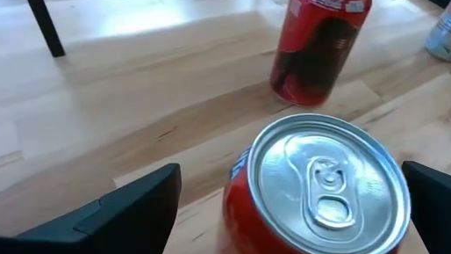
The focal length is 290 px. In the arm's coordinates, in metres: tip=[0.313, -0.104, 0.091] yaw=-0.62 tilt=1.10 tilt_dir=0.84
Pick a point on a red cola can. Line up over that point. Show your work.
Red cola can: pixel (319, 32)
Spot straight below the gripper: (290, 177)
Offset right in the image ≈ 0.038 m
Offset up in the image ≈ 0.148 m
Image right, in the arm's axes = (cos(yaw), sin(yaw)) = (cos(-0.62), sin(-0.62)) = (0.814, -0.581)
Image up, in the arm's axes = (-sin(yaw), cos(yaw)) = (0.581, 0.814)
Move = offset right × image right + offset up × image up = 0.038 × (0.814, -0.581) + 0.148 × (0.581, 0.814) = (0.117, 0.098) m
New position = tip + move = (0.313, -0.104) + (0.117, 0.098) = (0.430, -0.006) m
Length of the move = √(0.117² + 0.098²) = 0.153 m
Lined up to begin with (within 0.02 m)? 0.153 ≥ 0.02, so no
